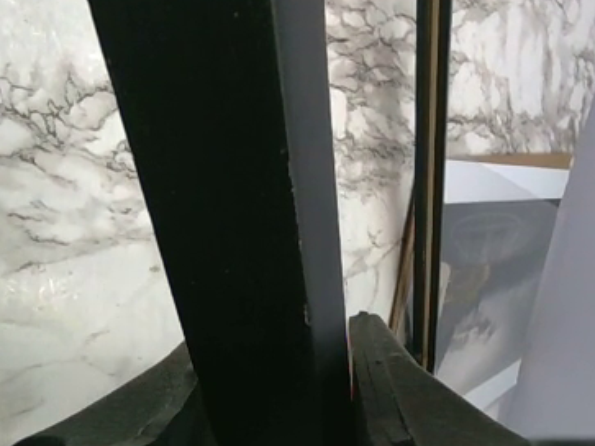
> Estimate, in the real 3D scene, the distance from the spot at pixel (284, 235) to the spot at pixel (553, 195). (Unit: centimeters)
77.5 centimeters
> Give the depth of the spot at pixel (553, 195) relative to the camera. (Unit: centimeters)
78.7 centimeters
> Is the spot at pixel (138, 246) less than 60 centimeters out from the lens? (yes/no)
yes
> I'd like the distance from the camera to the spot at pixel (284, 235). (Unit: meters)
0.083 meters
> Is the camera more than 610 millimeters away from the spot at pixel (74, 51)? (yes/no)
no
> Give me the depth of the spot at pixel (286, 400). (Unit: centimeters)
10.1 centimeters
